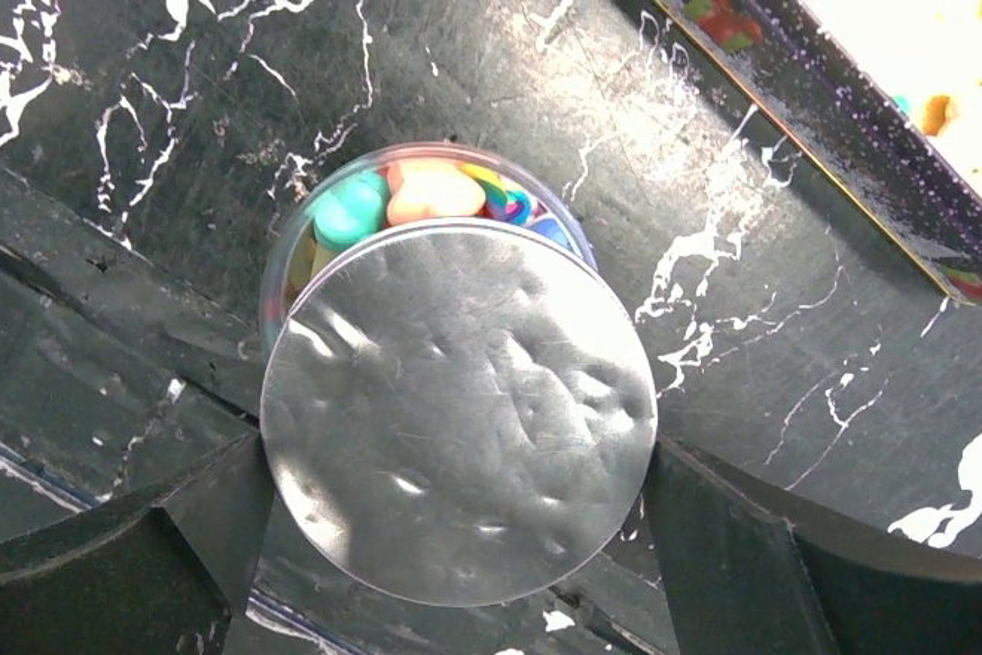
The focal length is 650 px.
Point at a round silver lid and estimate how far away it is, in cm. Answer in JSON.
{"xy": [459, 423], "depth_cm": 13.1}
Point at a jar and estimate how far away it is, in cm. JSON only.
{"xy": [348, 201], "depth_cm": 15.5}
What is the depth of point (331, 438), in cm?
13.2
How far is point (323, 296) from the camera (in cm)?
12.4
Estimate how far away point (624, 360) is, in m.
0.127
